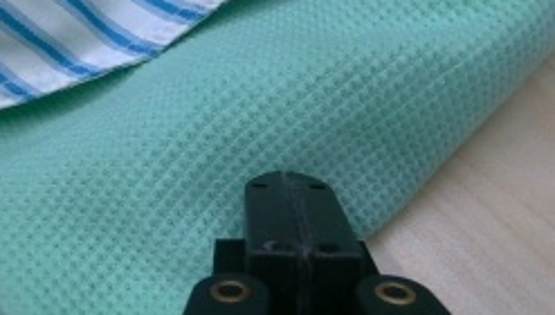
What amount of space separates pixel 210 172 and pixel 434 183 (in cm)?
6.3

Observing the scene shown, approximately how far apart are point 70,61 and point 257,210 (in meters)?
0.072

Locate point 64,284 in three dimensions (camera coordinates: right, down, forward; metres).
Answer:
(-0.042, 0.025, 0.092)

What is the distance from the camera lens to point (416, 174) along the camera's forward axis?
111 millimetres

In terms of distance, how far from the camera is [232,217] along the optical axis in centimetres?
8.9

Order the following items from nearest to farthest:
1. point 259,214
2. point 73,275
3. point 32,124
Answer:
point 259,214
point 73,275
point 32,124

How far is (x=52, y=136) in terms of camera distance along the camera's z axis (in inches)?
4.40

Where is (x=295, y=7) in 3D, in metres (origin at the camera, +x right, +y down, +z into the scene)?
(0.004, -0.037, 0.123)

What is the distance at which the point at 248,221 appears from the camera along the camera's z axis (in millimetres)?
78

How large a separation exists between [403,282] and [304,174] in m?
0.029

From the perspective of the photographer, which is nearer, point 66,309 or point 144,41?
point 66,309

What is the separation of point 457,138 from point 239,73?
54mm

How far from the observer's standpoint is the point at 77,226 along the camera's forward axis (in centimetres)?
10.2

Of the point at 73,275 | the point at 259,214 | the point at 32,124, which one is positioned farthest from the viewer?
the point at 32,124

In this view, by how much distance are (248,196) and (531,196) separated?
0.268 ft

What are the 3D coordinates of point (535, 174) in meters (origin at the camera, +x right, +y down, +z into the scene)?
(0.066, 0.004, 0.131)

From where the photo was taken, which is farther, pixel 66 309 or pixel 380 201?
pixel 380 201

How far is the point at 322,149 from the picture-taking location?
97 mm

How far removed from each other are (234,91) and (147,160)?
0.077ft

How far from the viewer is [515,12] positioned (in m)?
0.115

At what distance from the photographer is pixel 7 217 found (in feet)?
0.335

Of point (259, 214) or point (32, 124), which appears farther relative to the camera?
point (32, 124)

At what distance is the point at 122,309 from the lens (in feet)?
0.272
